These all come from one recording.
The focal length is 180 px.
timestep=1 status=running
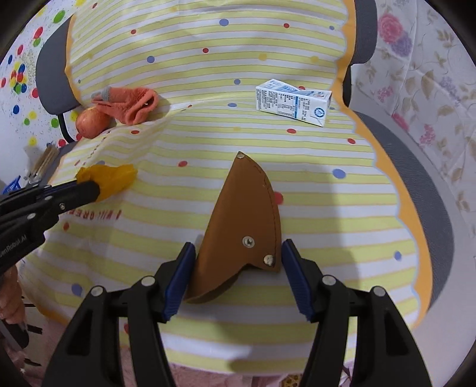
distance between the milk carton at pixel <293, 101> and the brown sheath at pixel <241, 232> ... 8 inches.
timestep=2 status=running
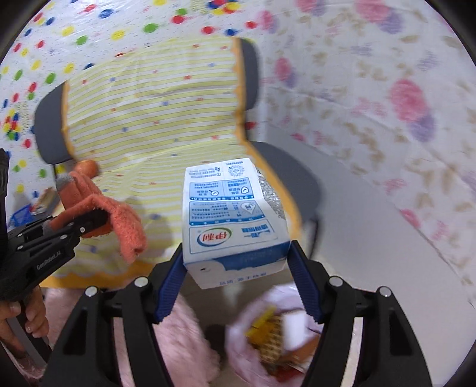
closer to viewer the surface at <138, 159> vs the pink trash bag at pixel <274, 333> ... The pink trash bag at pixel <274, 333>.
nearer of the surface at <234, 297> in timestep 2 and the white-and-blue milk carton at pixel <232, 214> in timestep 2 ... The white-and-blue milk carton at pixel <232, 214> in timestep 2.
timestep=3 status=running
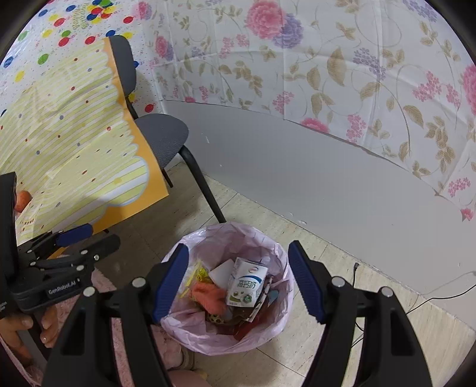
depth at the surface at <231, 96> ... 20 inches.
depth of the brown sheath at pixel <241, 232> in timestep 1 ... 5 inches.
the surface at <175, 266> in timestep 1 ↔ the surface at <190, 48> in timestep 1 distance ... 13 inches.
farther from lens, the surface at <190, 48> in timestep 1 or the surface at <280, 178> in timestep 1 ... The surface at <190, 48> in timestep 1.
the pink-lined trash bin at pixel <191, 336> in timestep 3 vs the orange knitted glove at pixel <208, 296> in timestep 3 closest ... The pink-lined trash bin.
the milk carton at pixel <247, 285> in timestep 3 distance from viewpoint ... 15 inches.
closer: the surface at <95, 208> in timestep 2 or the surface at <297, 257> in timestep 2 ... The surface at <297, 257> in timestep 2.
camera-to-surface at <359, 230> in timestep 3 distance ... 19 inches.
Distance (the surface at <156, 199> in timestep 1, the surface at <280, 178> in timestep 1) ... 5 inches.
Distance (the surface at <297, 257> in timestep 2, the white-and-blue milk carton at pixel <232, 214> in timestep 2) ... 2 inches.
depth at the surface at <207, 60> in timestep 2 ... 16 inches.
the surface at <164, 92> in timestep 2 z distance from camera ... 16 inches.
